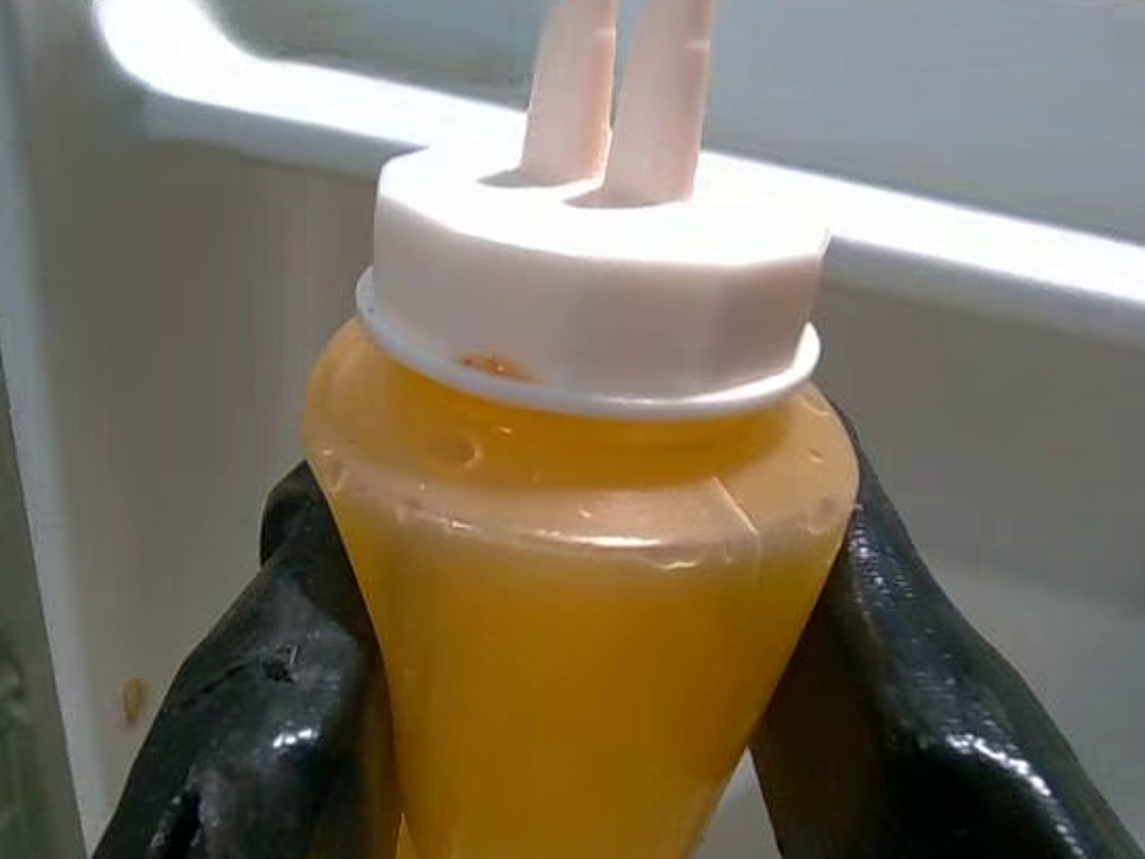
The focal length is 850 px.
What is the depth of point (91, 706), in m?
0.191
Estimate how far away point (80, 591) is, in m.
0.172
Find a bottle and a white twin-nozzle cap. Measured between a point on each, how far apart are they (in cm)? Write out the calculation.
Bottle: at (580, 458), depth ≈ 5.7 cm
White twin-nozzle cap: at (561, 274), depth ≈ 5.4 cm
Difference across the image ≈ 1.2 cm
Depth difference = 5.7 − 5.4 = 0.3 cm
Distance = √(difference across the image² + depth difference²) = √(1.2² + 0.3²) = 1.2 cm
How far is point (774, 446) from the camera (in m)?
0.063
